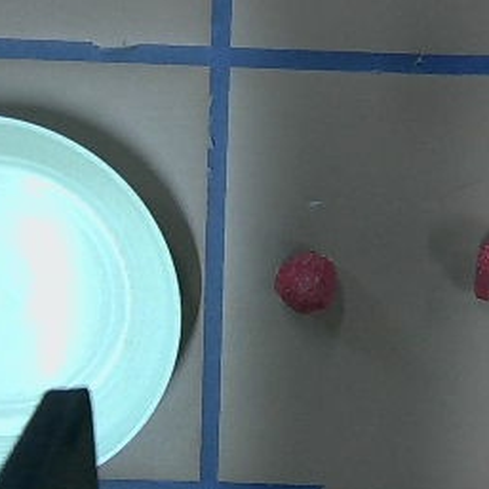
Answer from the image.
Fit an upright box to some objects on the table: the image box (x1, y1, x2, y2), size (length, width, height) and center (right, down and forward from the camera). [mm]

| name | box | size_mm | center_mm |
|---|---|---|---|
| red strawberry | [274, 251, 339, 314] | [29, 28, 26] | [31, 16, 452] |

